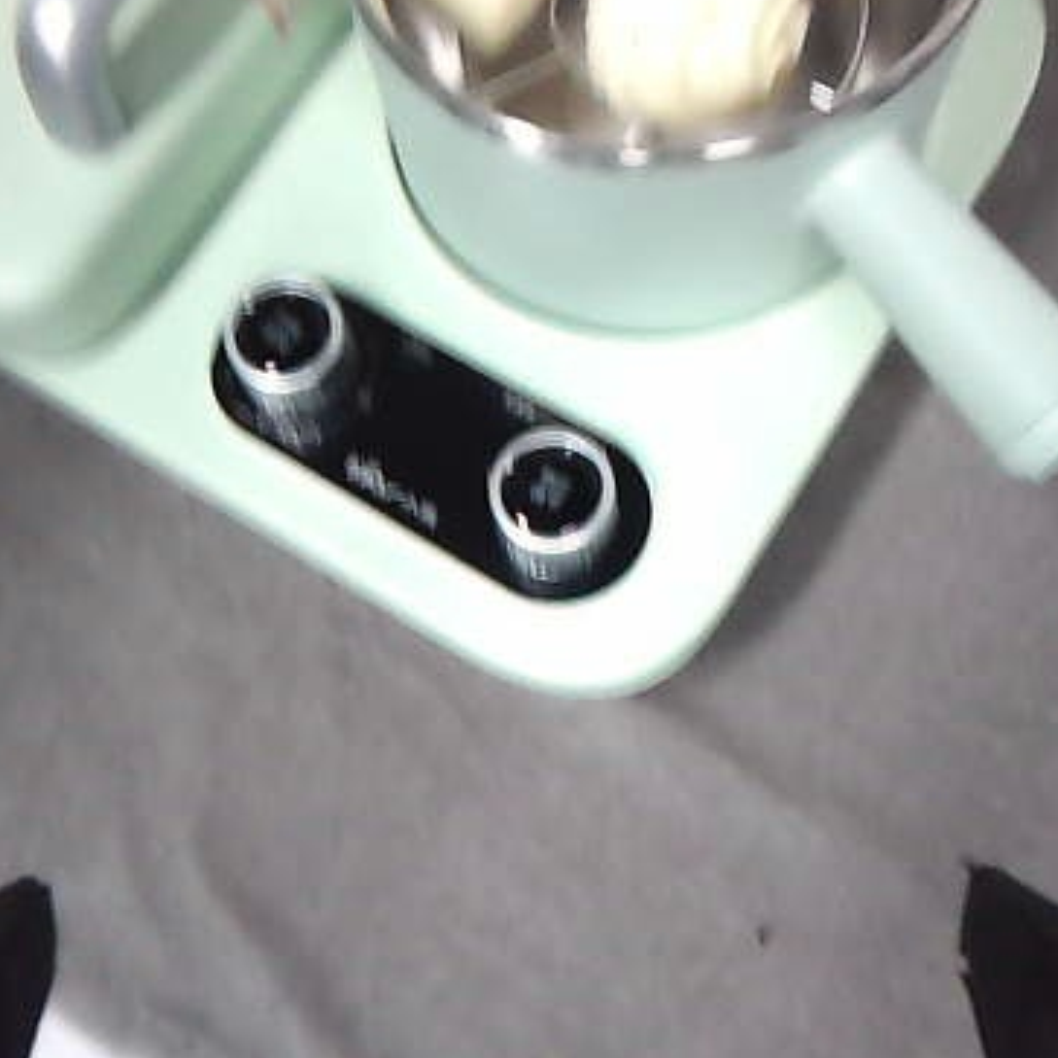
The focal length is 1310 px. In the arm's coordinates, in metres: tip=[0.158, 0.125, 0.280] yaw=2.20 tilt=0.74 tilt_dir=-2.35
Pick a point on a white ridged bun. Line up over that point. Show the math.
White ridged bun: pixel (700, 7)
Going straight down, the gripper lands at: (637, 1037)
Error right in the image ~ 0.027 m
Error up in the image ~ 0.233 m
Image right, in the arm's axes = (cos(yaw), sin(yaw)) = (cos(2.20), sin(2.20)) = (-0.589, 0.808)
Image up, in the arm's axes = (-sin(yaw), cos(yaw)) = (-0.808, -0.589)
Move = error right * image right + error up * image up = 0.027 * (-0.589, 0.808) + 0.233 * (-0.808, -0.589) = (-0.204, -0.115) m
Goal = tip + move = (0.158, 0.125) + (-0.204, -0.115) = (-0.046, 0.010) m
Distance to move = sqrt((-0.204)**2 + (-0.115)**2) = 0.234 m
Already lined up (within 0.02 m)? 0.234 >= 0.02, so no
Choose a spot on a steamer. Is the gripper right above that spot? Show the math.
Steamer: pixel (718, 214)
Going straight down, the gripper lands at: (637, 1037)
Error right in the image ~ 0.029 m
Error up in the image ~ 0.176 m
Image right, in the arm's axes = (cos(yaw), sin(yaw)) = (cos(2.20), sin(2.20)) = (-0.589, 0.808)
Image up, in the arm's axes = (-sin(yaw), cos(yaw)) = (-0.808, -0.589)
Move = error right * image right + error up * image up = 0.029 * (-0.589, 0.808) + 0.176 * (-0.808, -0.589) = (-0.159, -0.080) m
Goal = tip + move = (0.158, 0.125) + (-0.159, -0.080) = (-0.001, 0.045) m
Distance to move = sqrt((-0.159)**2 + (-0.080)**2) = 0.178 m
Lined up (within 0.02 m)? 0.178 >= 0.02, so no
